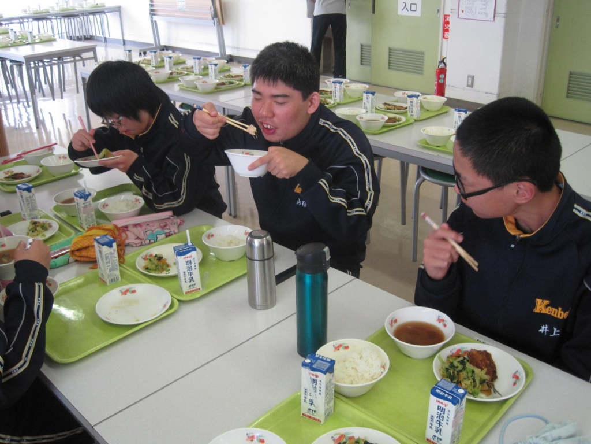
Between the boy wearing glasses located at (145, 141) and the green plastic tray located at (83, 319), the one that comes first in depth is the green plastic tray.
Measured from the camera, the spot at pixel (502, 307) is 1.75 m away.
From the plate of salad and fried food located at (481, 371) to the boy wearing glasses located at (145, 141) it is 1.22 m.
The camera's distance to the black-framed eyeglasses located at (485, 190) comes out to 1.62 m.
Looking through the camera, the plate of salad and fried food located at (481, 371) is about 1.52 m away.
The teal insulated water bottle sits 1.57 m from the camera.
The spot at pixel (122, 361) sits 1.62 m from the camera.
From the black-framed eyeglasses located at (485, 190) to the green plastic tray located at (83, 319) it is 0.86 m.
